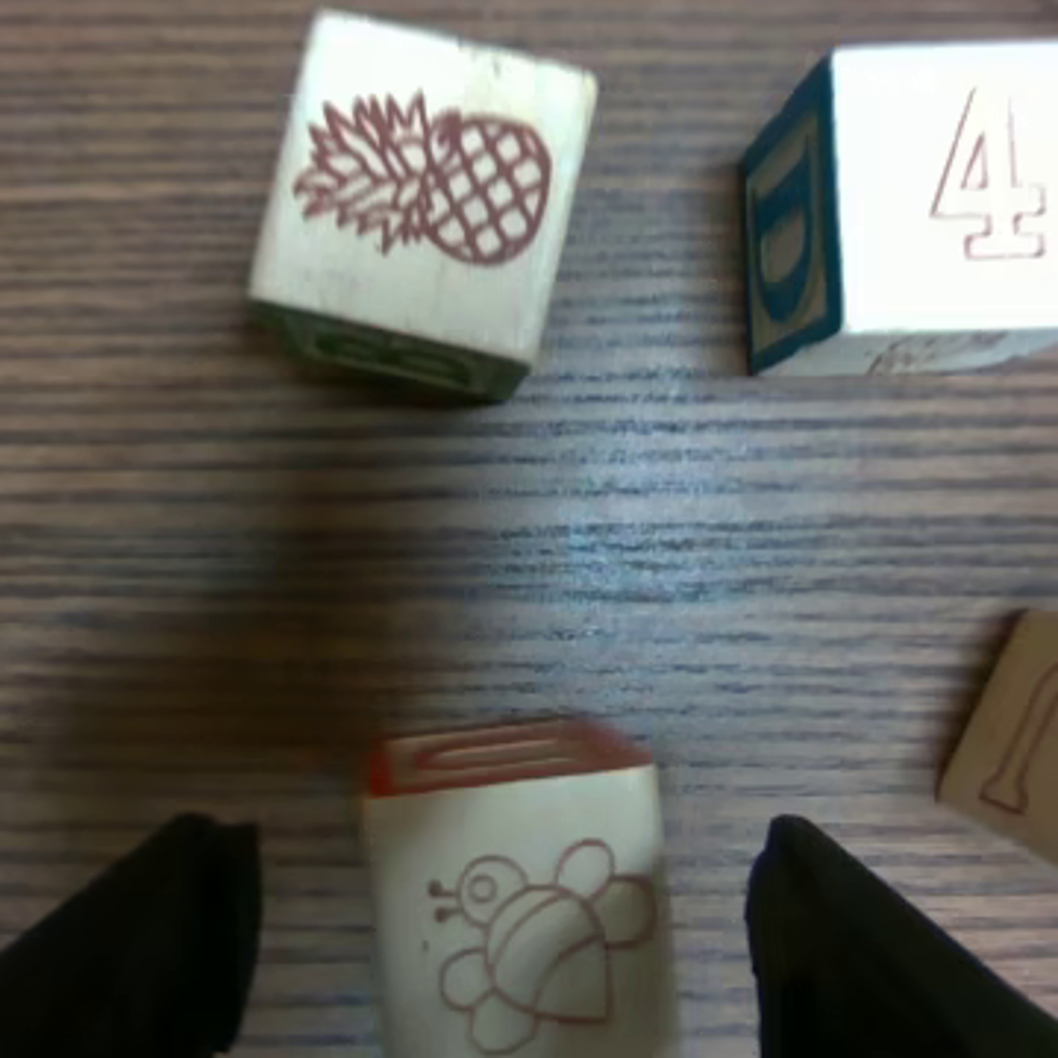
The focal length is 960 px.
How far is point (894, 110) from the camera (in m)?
0.097
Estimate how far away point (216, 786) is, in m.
0.124
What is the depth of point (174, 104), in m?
0.126
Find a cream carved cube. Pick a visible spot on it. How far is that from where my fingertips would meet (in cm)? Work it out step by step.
Where the fingertips would meet: at (457, 868), depth ≈ 9.5 cm
Cream carved cube: at (512, 809), depth ≈ 8.6 cm
Forward = object depth - fingertip depth = 8.6 - 9.5 = -0.9 cm
Right of the fingertips ≈ 0.5 cm
Down from the fingertips ≈ -0.9 cm
Distance = sqrt(forward^2 + right^2 + down^2) = sqrt((-0.9)^2 + 0.5^2 + (-0.9)^2) = 1.4 cm
